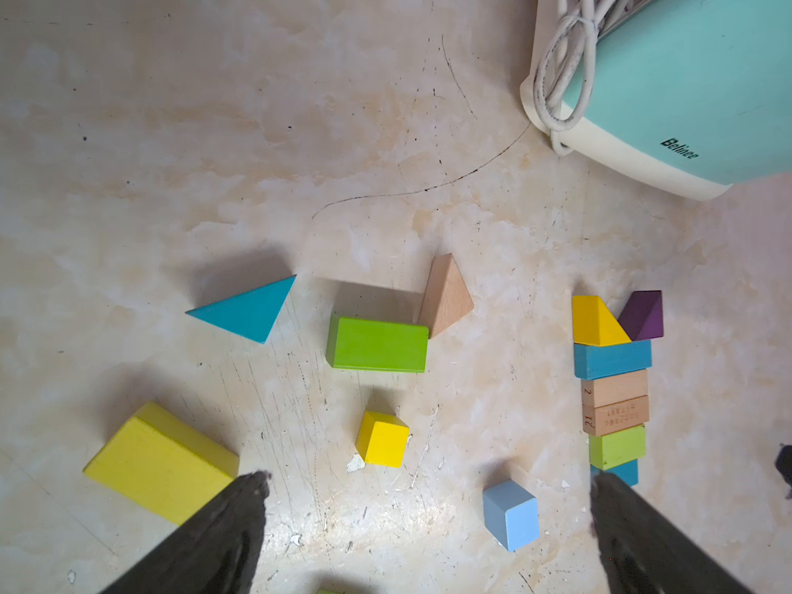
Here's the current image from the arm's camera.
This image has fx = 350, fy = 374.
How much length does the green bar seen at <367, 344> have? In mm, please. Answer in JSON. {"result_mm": 62}
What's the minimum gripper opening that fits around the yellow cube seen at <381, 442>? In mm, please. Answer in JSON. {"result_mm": 32}
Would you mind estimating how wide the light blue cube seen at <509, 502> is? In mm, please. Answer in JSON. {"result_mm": 40}
